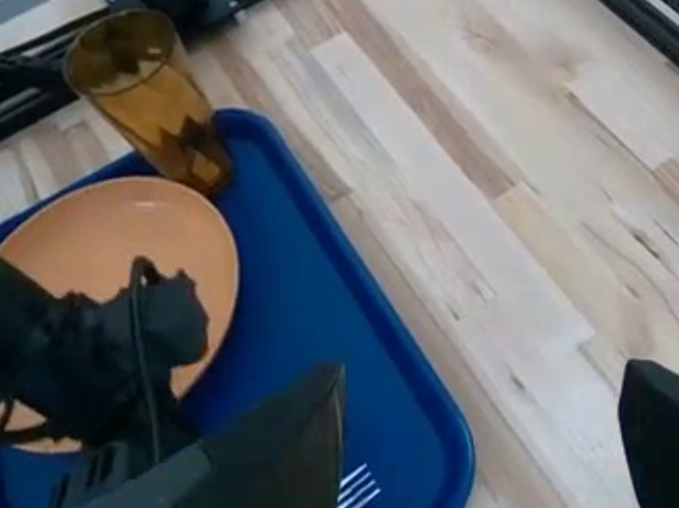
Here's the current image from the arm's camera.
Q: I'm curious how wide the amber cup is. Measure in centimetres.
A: 7.6 centimetres
